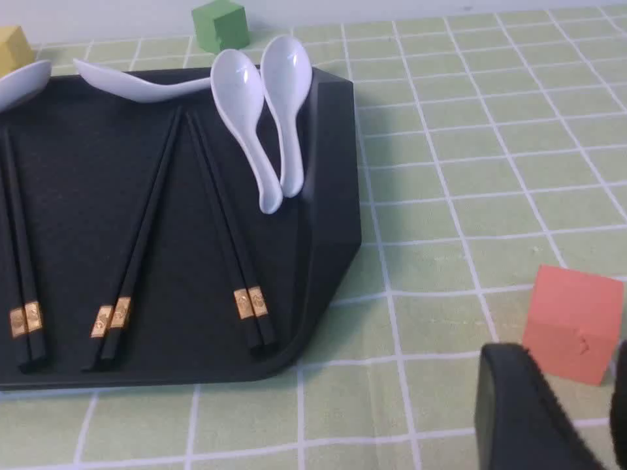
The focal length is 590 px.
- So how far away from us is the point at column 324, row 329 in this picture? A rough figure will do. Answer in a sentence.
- The camera depth at the point at column 324, row 329 is 31 cm.
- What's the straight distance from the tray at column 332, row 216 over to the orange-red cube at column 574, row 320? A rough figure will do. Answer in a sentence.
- The tray at column 332, row 216 and the orange-red cube at column 574, row 320 sit about 14 cm from each other.
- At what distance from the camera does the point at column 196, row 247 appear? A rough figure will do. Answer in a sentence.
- From the look of it, the point at column 196, row 247 is 36 cm from the camera.
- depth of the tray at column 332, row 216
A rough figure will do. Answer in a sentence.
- The tray at column 332, row 216 sits 33 cm from the camera.
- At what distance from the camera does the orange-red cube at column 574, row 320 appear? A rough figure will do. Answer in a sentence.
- The range from the camera to the orange-red cube at column 574, row 320 is 26 cm.
